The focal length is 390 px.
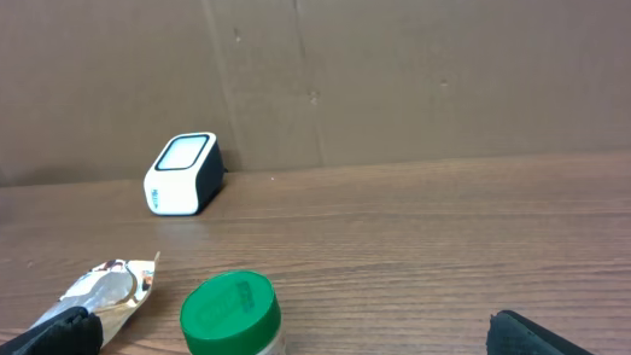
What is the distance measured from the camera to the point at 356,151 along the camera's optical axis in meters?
0.641

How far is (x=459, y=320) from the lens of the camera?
325 millimetres

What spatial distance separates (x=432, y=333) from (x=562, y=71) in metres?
0.412

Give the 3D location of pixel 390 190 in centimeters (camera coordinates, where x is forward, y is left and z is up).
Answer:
(54.9, -10.4, -1.8)

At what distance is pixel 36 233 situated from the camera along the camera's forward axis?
0.606m

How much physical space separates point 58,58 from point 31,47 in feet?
0.181

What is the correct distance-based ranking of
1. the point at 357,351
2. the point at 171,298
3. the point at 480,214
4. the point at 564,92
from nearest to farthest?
the point at 357,351 → the point at 171,298 → the point at 480,214 → the point at 564,92

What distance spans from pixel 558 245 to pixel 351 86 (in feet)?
1.132

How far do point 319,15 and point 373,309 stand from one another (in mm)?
412

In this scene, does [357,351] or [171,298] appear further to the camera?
[171,298]

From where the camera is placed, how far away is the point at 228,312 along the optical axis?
25.4 centimetres

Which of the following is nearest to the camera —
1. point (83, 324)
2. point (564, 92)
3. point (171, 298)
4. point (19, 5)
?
point (83, 324)

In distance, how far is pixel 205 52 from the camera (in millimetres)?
623

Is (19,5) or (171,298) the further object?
(19,5)

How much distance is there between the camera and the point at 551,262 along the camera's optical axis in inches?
14.53

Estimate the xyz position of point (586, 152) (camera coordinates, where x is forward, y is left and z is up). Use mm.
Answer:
(557, -379, 34)

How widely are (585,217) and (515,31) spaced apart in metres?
0.253

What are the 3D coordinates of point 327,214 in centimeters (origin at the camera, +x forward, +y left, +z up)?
(51.6, -1.6, -4.9)

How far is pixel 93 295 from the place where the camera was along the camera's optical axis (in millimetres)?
348

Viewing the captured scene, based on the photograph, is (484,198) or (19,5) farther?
(19,5)

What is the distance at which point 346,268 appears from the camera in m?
0.408

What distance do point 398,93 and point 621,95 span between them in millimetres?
287

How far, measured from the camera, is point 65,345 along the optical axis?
2.98 inches
